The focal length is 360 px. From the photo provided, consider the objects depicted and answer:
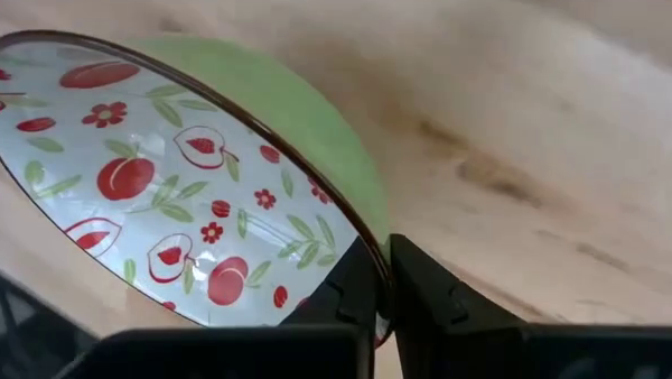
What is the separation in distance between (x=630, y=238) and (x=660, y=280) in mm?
20

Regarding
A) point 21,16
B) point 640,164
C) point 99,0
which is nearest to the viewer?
point 640,164

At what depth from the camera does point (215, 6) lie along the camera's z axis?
0.14 meters

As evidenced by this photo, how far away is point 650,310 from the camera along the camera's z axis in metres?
0.12

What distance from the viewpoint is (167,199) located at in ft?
0.47

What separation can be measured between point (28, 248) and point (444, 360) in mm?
335

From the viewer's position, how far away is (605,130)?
108mm

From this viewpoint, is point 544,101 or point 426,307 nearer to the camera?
point 426,307

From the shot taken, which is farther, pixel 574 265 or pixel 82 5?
pixel 82 5

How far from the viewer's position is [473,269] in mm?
146

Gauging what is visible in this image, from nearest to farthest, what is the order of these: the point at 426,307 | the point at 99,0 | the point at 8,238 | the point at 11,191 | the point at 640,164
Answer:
the point at 426,307
the point at 640,164
the point at 99,0
the point at 11,191
the point at 8,238

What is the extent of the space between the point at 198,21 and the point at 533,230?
0.501 ft

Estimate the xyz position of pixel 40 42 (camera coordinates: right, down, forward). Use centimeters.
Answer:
(-7.0, -3.5, 8.8)

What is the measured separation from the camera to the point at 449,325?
0.06m

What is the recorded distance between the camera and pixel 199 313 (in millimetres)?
150

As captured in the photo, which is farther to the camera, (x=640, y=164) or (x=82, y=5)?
(x=82, y=5)

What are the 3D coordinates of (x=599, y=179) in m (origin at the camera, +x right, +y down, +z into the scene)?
(0.087, -0.003, 0.114)

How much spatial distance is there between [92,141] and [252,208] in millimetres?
59

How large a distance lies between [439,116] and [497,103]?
19 millimetres

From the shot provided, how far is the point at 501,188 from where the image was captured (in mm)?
128

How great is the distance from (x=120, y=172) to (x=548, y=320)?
175 mm

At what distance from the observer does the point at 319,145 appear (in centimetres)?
8.8

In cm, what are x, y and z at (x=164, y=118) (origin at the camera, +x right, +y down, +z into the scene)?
(-5.8, -2.4, 12.3)
